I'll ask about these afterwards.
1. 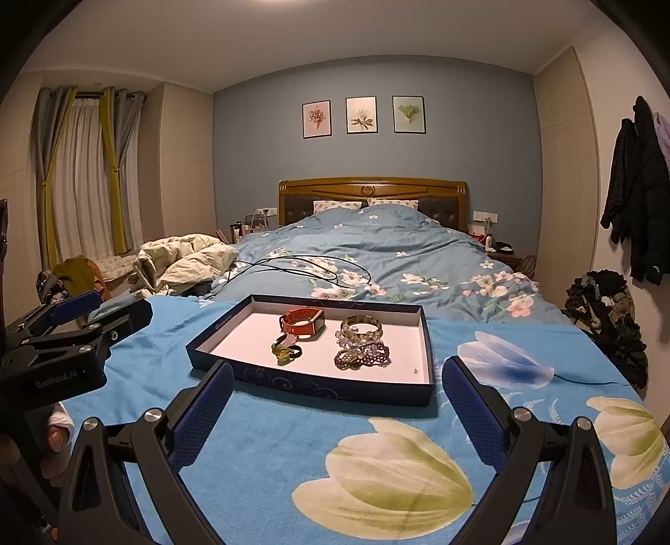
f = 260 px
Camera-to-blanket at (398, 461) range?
176 mm.
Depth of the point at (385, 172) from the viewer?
2194 mm.
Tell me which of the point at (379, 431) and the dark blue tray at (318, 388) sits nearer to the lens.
The point at (379, 431).
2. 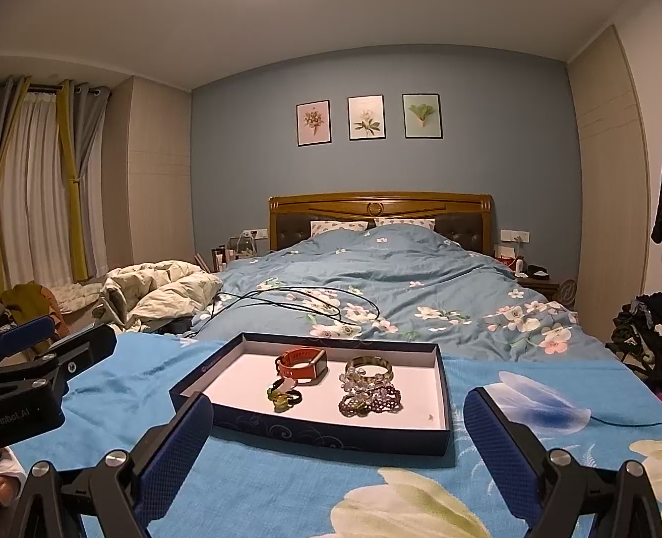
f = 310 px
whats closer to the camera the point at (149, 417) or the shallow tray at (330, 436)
The shallow tray at (330, 436).
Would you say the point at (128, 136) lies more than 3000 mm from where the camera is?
Nope.
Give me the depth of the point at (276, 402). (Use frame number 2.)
316 mm.
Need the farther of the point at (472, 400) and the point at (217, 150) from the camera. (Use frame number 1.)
The point at (217, 150).
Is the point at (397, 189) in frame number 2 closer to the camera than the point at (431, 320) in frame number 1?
Nope.
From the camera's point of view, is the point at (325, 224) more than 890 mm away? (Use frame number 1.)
Yep.
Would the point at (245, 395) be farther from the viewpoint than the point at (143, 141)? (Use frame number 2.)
Nope.
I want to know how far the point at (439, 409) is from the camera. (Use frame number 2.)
298 mm.
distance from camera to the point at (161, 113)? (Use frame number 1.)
1647 mm.
